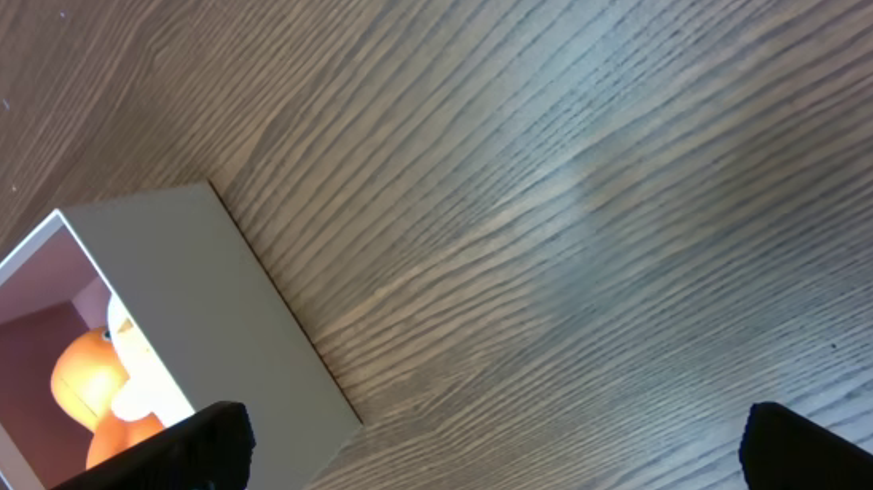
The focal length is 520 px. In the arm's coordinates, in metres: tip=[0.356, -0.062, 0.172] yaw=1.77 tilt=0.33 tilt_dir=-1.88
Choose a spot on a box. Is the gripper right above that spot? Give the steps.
Box: at (148, 250)
Spot straight below the gripper: (594, 220)
Offset right in the picture ≈ -0.224 m
Offset up in the picture ≈ -0.018 m
Picture right, in the arm's axes = (cos(yaw), sin(yaw)) = (cos(1.77), sin(1.77)) = (-0.198, 0.980)
Picture up, in the arm's axes = (-sin(yaw), cos(yaw)) = (-0.980, -0.198)
Move = offset right · picture right + offset up · picture up = -0.224 · (-0.198, 0.980) + (-0.018) · (-0.980, -0.198) = (0.062, -0.216) m
Goal = tip + move = (0.356, -0.062) + (0.062, -0.216) = (0.418, -0.278) m
Length of the move = √(0.062² + (-0.216)²) = 0.225 m
Lined up (within 0.02 m)? 0.225 ≥ 0.02, so no
